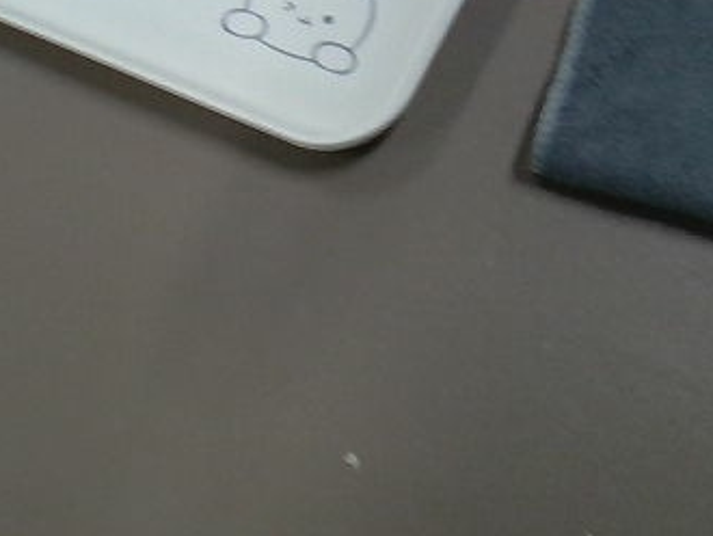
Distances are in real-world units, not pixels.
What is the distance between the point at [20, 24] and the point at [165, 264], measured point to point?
around 12.7 centimetres

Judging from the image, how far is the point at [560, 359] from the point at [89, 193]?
around 19.3 centimetres

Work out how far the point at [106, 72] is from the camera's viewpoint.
around 41.4 centimetres

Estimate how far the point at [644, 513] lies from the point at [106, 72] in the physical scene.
around 26.8 centimetres

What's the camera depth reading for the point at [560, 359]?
around 36.0 centimetres

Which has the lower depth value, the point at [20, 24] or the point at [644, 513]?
the point at [644, 513]

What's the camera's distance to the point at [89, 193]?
around 39.8 centimetres

